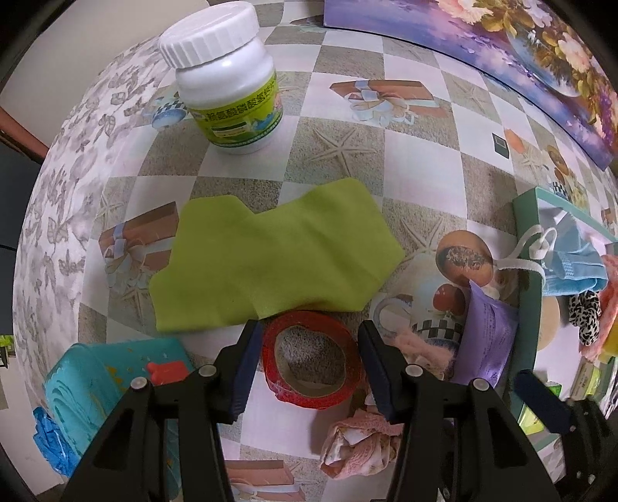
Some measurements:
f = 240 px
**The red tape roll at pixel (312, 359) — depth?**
135 millimetres

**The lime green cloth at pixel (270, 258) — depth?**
137 millimetres

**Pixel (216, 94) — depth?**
92 millimetres

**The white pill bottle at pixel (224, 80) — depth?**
85 millimetres

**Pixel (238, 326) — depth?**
139 millimetres

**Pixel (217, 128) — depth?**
118 millimetres

